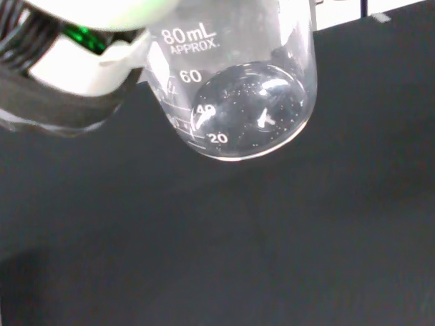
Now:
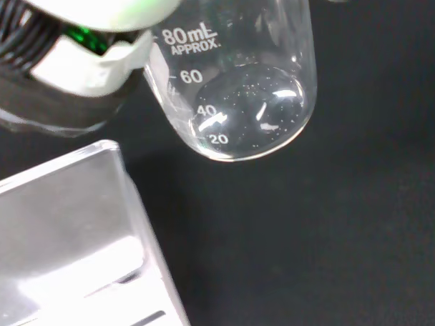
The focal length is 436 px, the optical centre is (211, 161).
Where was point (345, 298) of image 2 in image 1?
out of view
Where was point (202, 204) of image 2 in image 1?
[50, 305]
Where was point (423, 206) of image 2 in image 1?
[228, 305]
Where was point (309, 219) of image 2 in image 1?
[136, 319]
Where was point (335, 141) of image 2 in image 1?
[175, 243]
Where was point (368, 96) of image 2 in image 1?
[211, 200]
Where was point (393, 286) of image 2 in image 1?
out of view
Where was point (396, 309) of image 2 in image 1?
out of view
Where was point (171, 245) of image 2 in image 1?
out of view
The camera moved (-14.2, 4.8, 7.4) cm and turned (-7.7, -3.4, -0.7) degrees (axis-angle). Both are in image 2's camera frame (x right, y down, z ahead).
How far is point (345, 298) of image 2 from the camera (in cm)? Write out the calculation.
Same point in image 1: out of view, so can't triangulate
Estimated depth ≈ 35.0 cm
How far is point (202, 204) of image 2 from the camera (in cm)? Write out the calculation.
Same point in image 1: (50, 305)
Lens distortion: small
Without the rotation = (50, 305) rotated by (7.7, 3.4, 0.7) degrees = (82, 239)
Disparity in x = 82 - 202 = -120 px
Pixels from centre = 82 - 211 = -129 px
Depth = (focal length × move right - pixels from centre × move ahead) / disparity = (436 × (-14.2) - (-129) × 7.4) / (-120) = (-6191.2 - (-954.6)) / (-120) = -5236.6 / (-120) = 43.6 cm
